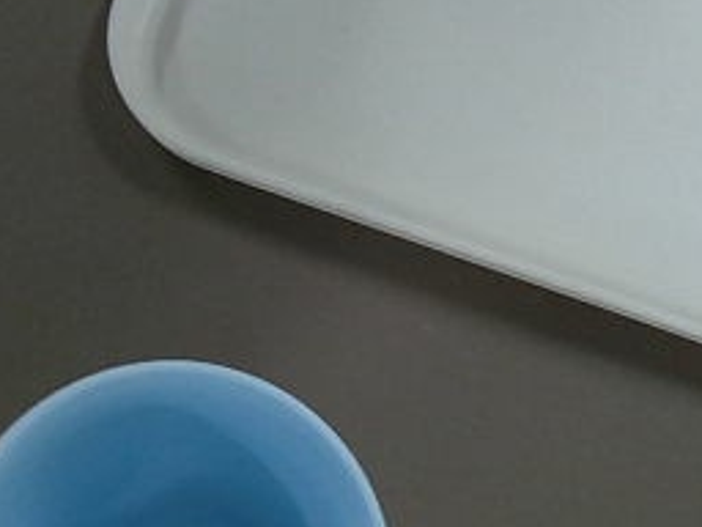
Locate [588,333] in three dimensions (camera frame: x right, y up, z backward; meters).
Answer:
(0.059, -0.018, -0.317)

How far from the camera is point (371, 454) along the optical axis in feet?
0.996

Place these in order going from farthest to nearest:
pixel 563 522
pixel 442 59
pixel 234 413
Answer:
pixel 442 59 > pixel 563 522 > pixel 234 413

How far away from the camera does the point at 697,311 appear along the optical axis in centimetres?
31.9

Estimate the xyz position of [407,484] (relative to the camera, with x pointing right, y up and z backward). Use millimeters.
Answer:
(14, -53, -302)

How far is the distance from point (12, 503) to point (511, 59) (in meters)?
0.179

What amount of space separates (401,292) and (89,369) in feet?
0.258

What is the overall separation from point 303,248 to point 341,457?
10.6cm

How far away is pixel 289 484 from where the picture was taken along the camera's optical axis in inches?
9.94

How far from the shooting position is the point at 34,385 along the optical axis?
0.301 metres

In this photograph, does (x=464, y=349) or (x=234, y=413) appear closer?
(x=234, y=413)

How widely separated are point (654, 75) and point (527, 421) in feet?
0.327

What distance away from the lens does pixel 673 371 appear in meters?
0.316

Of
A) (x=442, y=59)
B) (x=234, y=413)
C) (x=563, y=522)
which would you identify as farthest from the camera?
(x=442, y=59)

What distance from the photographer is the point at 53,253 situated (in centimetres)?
31.1

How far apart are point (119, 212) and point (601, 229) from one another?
12.2 centimetres

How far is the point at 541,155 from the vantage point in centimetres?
32.8

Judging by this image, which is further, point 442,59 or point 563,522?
point 442,59

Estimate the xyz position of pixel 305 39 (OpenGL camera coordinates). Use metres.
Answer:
(-0.012, 0.058, -0.332)

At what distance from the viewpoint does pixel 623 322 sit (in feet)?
1.044

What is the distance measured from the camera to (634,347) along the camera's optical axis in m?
0.317

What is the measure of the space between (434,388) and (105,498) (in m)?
0.086

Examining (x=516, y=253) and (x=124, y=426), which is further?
(x=516, y=253)
